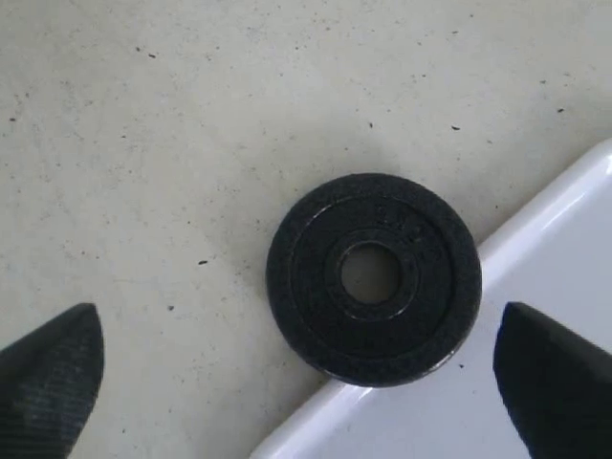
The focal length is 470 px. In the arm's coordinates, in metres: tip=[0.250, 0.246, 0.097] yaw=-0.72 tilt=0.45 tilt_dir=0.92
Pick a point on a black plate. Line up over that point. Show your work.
Black plate: pixel (316, 288)
Where the gripper would land: (305, 302)
Gap right in the picture ≈ 0.005 m
Gap up in the picture ≈ 0.006 m
Picture right, in the arm's axes = (cos(yaw), sin(yaw)) = (cos(-0.72), sin(-0.72)) = (0.752, -0.659)
Picture up, in the arm's axes = (-sin(yaw), cos(yaw)) = (0.659, 0.752)
Move = gap right × picture right + gap up × picture up = 0.005 × (0.752, -0.659) + 0.006 × (0.659, 0.752) = (0.008, 0.001) m
New position = tip + move = (0.250, 0.246) + (0.008, 0.001) = (0.258, 0.247) m
Length of the move = √(0.008² + 0.001²) = 0.008 m
Already lined up (within 0.02 m)? 0.008 < 0.02, so yes
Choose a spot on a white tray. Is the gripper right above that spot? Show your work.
White tray: pixel (459, 412)
Where the gripper would land: (305, 302)
Gap right in the picture ≈ 0.071 m
Gap up in the picture ≈ -0.049 m
Picture right, in the arm's axes = (cos(yaw), sin(yaw)) = (cos(-0.72), sin(-0.72)) = (0.752, -0.659)
Picture up, in the arm's axes = (-sin(yaw), cos(yaw)) = (0.659, 0.752)
Move = gap right × picture right + gap up × picture up = 0.071 × (0.752, -0.659) + (-0.049) × (0.659, 0.752) = (0.021, -0.084) m
New position = tip + move = (0.250, 0.246) + (0.021, -0.084) = (0.271, 0.162) m
Length of the move = √(0.021² + (-0.084)²) = 0.087 m
Lined up (within 0.02 m)? 0.087 ≥ 0.02, so no
